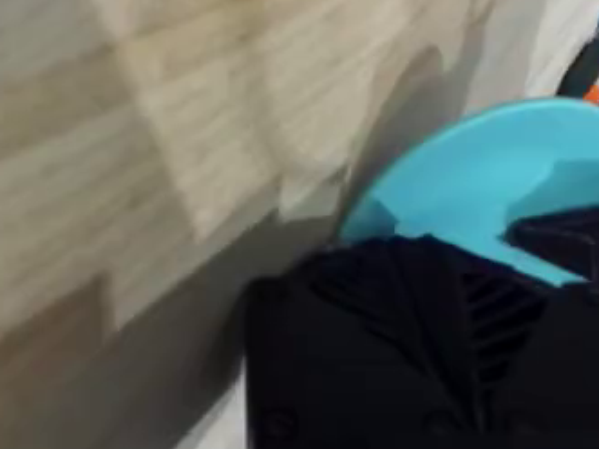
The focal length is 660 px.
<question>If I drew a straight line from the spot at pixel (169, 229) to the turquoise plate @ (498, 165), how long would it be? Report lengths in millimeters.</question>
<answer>133 millimeters</answer>
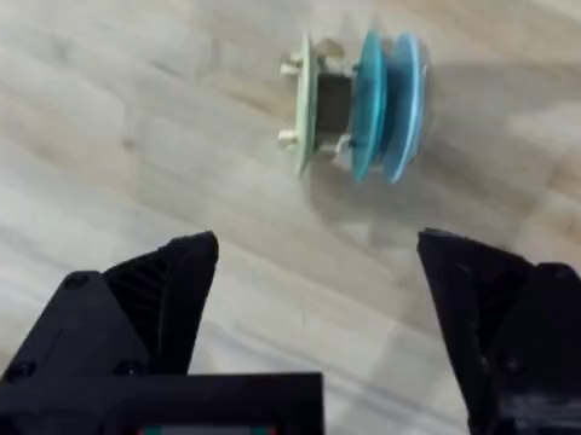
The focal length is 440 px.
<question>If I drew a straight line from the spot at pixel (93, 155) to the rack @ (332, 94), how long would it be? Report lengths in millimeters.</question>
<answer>248 millimeters</answer>
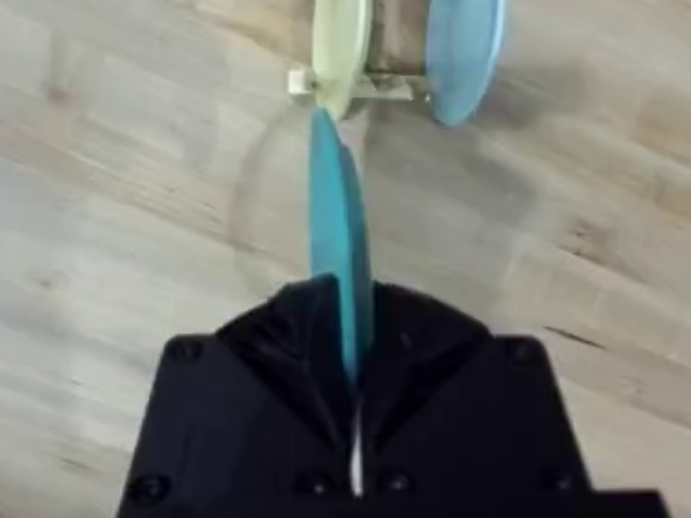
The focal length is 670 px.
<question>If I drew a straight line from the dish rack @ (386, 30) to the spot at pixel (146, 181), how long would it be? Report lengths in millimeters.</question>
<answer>194 millimeters</answer>
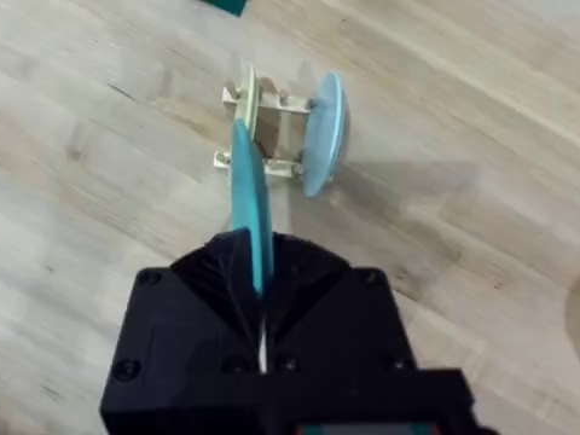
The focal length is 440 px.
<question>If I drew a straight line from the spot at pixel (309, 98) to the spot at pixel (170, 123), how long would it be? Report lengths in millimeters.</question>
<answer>150 millimeters</answer>
